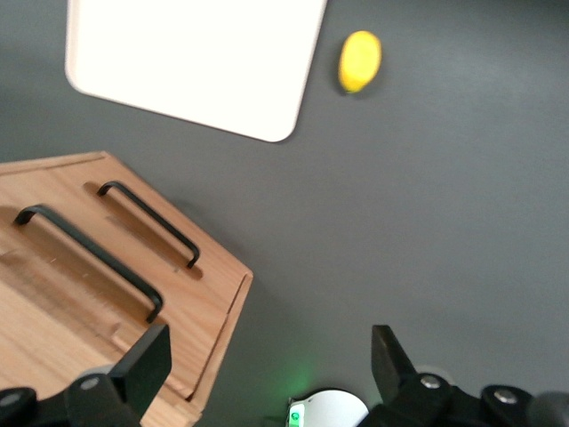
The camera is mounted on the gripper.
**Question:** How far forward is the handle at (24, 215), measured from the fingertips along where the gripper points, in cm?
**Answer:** 18.1 cm

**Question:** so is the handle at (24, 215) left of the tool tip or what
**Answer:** Yes

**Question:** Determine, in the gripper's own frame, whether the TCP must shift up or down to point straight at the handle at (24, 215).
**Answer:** Up

